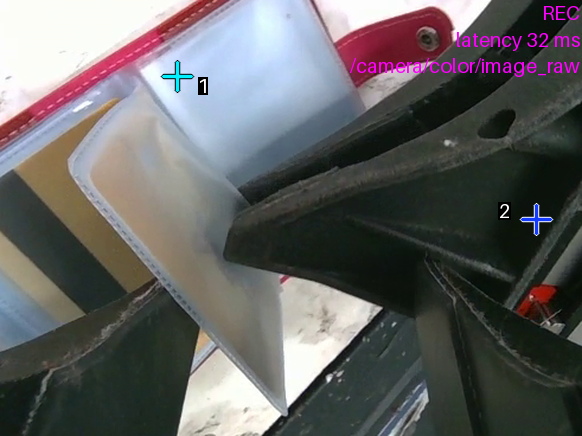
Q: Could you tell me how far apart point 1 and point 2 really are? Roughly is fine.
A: About 12 cm
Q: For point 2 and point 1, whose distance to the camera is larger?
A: Point 1
